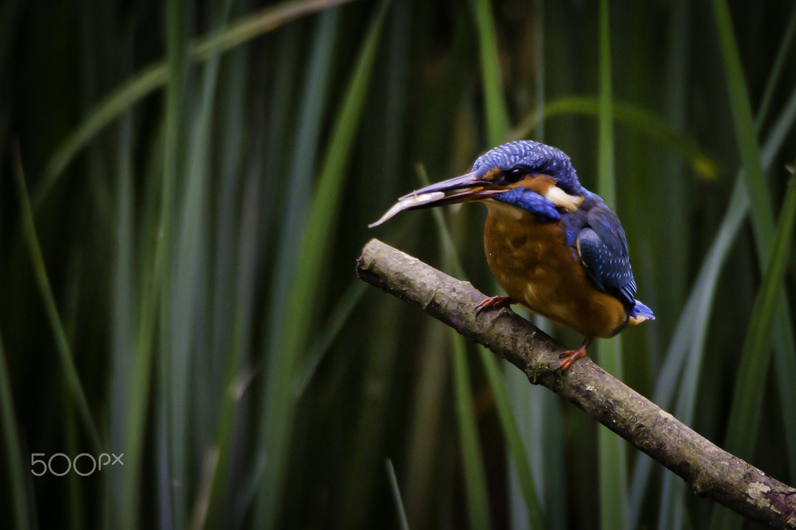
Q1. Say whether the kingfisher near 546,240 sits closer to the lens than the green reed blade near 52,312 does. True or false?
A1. True.

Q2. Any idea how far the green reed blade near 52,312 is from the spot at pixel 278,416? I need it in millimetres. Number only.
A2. 138

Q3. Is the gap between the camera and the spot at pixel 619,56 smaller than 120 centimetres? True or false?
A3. True.

